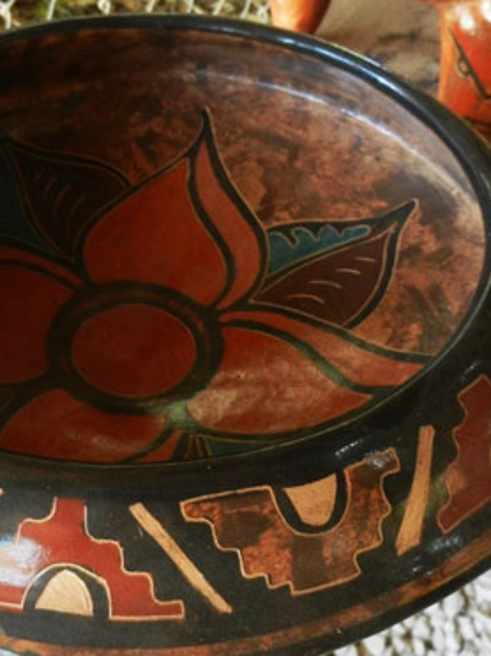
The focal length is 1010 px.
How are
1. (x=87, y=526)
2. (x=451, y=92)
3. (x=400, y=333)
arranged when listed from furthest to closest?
(x=451, y=92) > (x=400, y=333) > (x=87, y=526)

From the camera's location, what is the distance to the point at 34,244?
57cm

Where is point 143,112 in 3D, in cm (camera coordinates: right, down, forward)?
(-6, -13, 59)

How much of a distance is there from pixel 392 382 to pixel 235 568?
176 mm

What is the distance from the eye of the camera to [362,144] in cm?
56

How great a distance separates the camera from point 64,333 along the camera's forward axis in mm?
532

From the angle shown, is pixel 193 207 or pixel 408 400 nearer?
pixel 408 400

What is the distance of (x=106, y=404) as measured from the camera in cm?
50

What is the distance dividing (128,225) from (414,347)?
0.19 metres

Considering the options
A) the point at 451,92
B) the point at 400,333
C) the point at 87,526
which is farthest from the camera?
the point at 451,92

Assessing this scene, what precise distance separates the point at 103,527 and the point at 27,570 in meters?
0.03

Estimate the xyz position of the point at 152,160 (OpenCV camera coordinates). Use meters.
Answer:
(-0.06, -0.10, 0.60)

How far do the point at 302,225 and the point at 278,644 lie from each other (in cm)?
29

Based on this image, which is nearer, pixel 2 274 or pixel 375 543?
pixel 375 543

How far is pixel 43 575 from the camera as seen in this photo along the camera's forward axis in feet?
1.08

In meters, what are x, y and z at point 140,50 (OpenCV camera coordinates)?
(-0.06, -0.16, 0.57)

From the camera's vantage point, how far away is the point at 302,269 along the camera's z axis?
1.86ft

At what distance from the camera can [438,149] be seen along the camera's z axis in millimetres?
505

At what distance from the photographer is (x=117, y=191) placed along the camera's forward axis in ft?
1.95

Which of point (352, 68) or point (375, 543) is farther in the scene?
point (352, 68)

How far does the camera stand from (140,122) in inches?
23.3

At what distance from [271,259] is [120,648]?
0.28 m

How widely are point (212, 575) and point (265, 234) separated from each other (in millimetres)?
285
